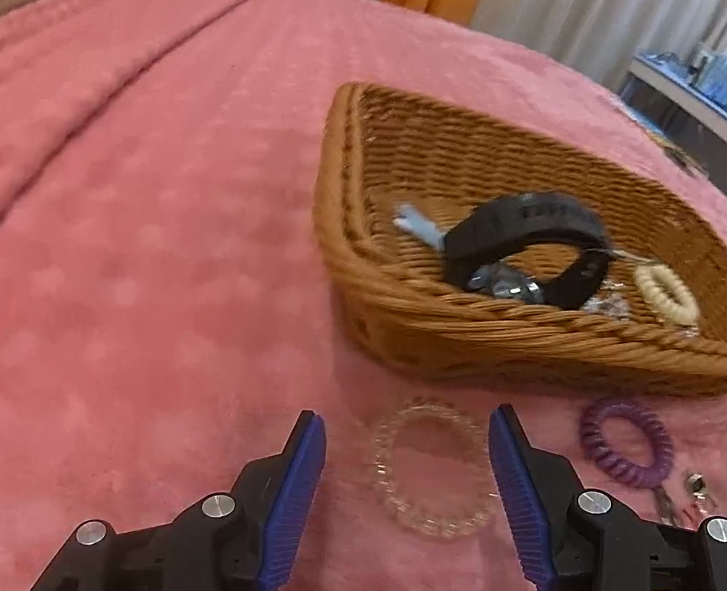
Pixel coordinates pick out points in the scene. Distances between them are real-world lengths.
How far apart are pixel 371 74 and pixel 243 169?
27.8cm

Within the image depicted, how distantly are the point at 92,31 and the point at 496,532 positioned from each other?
54.0 cm

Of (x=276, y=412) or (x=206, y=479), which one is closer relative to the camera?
(x=206, y=479)

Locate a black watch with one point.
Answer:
(525, 251)

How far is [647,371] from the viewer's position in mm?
158

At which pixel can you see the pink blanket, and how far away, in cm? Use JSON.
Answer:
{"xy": [84, 265], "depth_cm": 16.2}

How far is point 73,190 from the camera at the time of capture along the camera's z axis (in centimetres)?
19.2

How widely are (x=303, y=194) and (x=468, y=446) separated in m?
0.158

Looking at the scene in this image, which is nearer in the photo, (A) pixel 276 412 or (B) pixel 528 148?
(A) pixel 276 412

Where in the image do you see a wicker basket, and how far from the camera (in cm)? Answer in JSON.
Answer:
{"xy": [691, 253], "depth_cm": 26.4}

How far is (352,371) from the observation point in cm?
16.5

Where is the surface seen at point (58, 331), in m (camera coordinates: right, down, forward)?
(-0.115, 0.012, 0.137)

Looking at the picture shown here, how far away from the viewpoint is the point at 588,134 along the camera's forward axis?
55.9 cm

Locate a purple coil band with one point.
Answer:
(626, 442)

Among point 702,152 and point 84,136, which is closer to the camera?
point 84,136

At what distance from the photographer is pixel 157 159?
0.753ft

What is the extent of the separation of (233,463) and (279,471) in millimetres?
44

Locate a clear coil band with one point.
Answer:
(431, 467)

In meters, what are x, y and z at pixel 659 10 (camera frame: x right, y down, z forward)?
(1.392, -1.429, 1.476)

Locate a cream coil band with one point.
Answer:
(667, 294)

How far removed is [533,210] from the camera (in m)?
0.149

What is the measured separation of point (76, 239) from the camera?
0.560 ft

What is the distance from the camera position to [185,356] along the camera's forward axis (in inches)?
5.84
